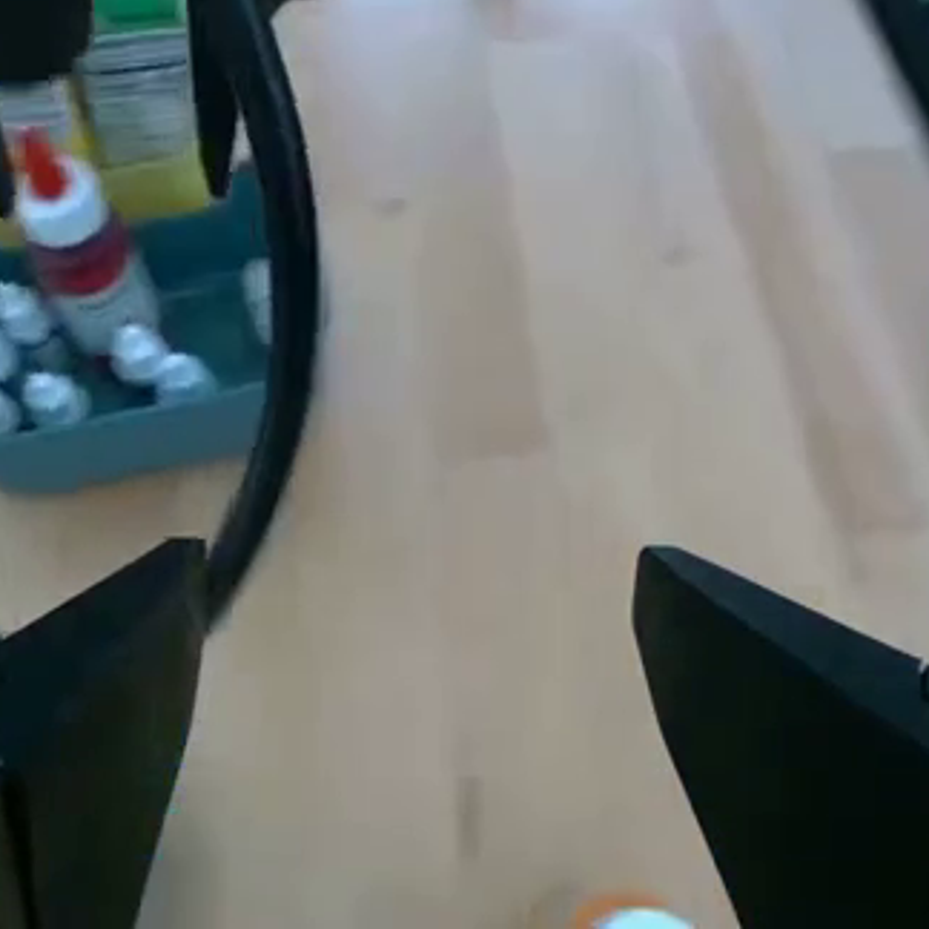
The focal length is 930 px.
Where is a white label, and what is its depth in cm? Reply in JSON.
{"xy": [136, 64], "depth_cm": 33.0}
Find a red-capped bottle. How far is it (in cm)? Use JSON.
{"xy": [78, 242], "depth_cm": 31.7}
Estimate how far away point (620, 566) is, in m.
0.318
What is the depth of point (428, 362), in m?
0.360
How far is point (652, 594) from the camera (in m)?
0.101
